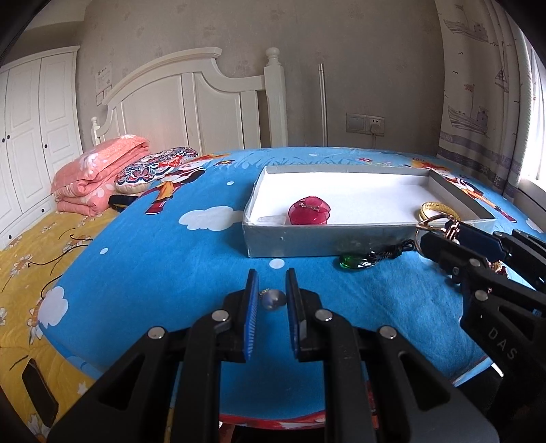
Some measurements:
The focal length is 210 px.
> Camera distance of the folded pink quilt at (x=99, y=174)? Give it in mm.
735 mm
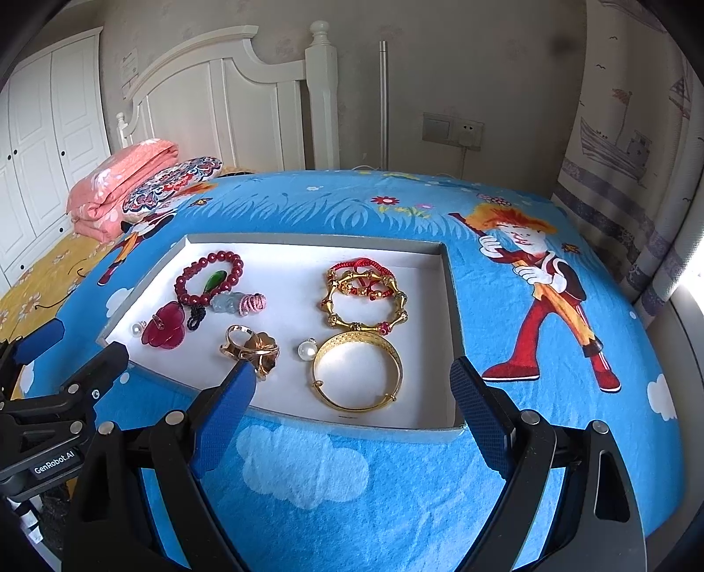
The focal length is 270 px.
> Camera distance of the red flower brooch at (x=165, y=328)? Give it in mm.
187 mm
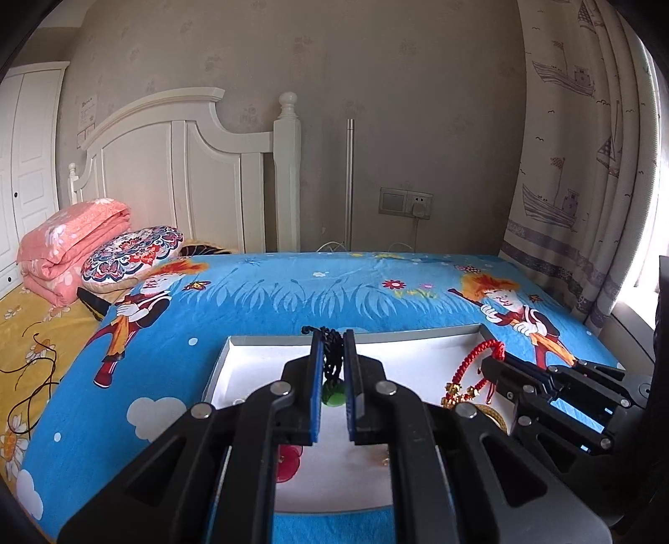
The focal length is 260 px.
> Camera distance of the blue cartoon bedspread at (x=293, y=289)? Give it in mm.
406 mm
